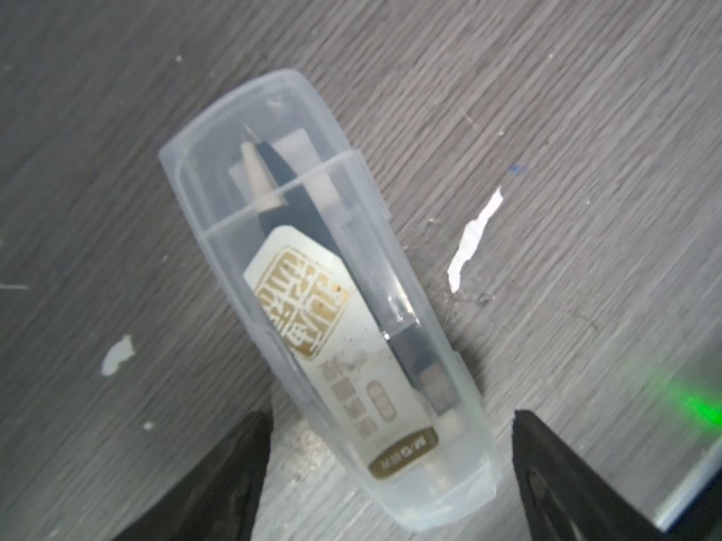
(1) Checking: how far is point (x=483, y=40) from my camera right now?
Solution: 8.7 cm
(2) Straight-line distance, point (x=483, y=40) to point (x=622, y=82)?
Solution: 5.1 cm
(3) Depth to point (x=77, y=180), please.
Solution: 8.4 cm
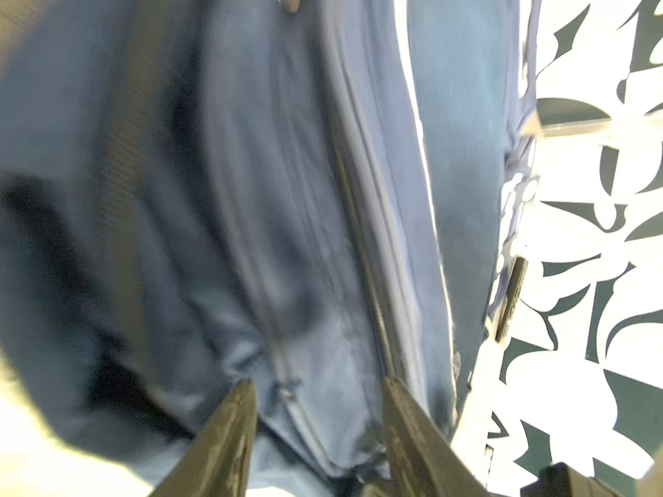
(4) Checking: how far is point (x=274, y=389) from my camera right now?
Solution: 12.7 cm
(5) Straight-line distance, point (x=607, y=235) to point (x=515, y=416)?
Solution: 43.7 cm
(6) Depth to point (x=557, y=430), please.
Solution: 65.3 cm
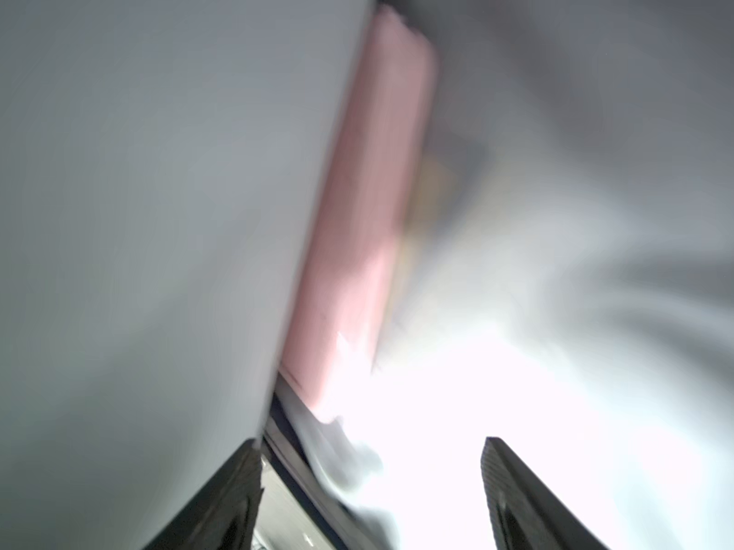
(7) Checking: how far is point (x=708, y=354) from my camera right now?
Solution: 10.4 cm
(8) Straight-line distance, point (x=174, y=520) to point (x=524, y=519)?
Solution: 7.6 cm
(9) Depth to point (x=524, y=519), please.
Solution: 6.8 cm
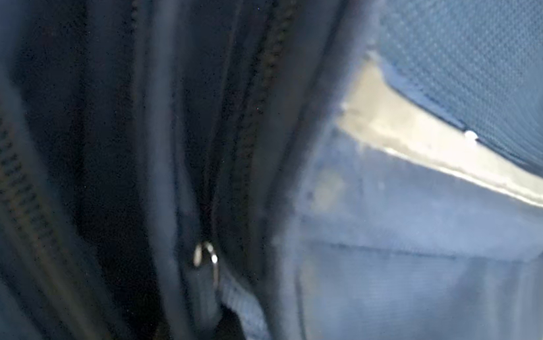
(10) Checking: how far is point (x=167, y=316) from my camera right now?
Solution: 8.6 cm
(11) Straight-line distance, point (x=207, y=325) to point (x=346, y=2)?
Solution: 6.2 cm
(12) Depth to point (x=346, y=2), please.
Solution: 5.8 cm
